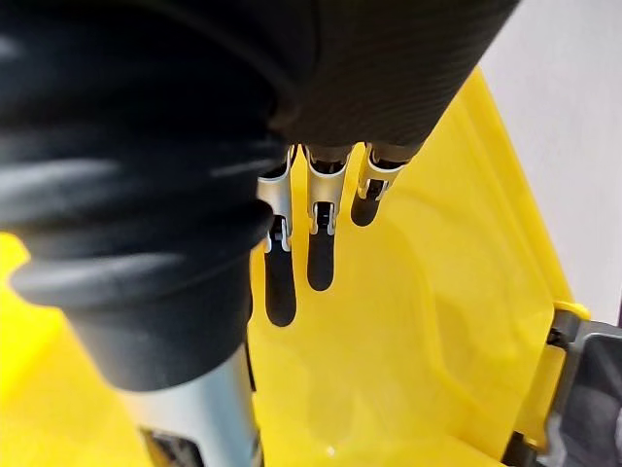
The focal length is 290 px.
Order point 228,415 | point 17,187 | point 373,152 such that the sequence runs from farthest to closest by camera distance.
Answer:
point 373,152 > point 228,415 > point 17,187

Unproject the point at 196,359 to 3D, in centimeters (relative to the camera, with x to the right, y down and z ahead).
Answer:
(-2.0, 2.2, 5.5)

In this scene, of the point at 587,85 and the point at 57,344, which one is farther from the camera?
the point at 587,85

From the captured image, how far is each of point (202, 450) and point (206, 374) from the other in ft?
0.058

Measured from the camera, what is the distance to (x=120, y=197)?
0.140ft

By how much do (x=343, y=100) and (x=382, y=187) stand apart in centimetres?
7.7

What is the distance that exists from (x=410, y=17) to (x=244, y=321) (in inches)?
2.54

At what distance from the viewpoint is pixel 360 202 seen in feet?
0.490

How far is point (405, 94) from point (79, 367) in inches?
6.41

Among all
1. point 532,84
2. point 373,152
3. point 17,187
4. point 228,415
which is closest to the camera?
point 17,187

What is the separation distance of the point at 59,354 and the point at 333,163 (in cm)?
14.2

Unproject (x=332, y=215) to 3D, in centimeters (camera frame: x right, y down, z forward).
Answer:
(1.6, -1.5, 14.8)

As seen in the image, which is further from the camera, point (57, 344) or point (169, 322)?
point (57, 344)

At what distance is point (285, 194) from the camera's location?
5.22 inches

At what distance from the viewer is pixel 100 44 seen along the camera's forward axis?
3.5 cm

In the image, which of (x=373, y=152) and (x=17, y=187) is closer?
(x=17, y=187)

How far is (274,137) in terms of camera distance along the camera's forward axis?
5.6cm

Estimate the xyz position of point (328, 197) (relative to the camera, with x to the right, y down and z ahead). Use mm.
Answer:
(13, -22, 138)

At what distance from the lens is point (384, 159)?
11.4cm

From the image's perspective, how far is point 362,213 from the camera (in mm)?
157

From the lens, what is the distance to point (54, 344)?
0.125 meters

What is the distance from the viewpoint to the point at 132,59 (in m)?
0.037
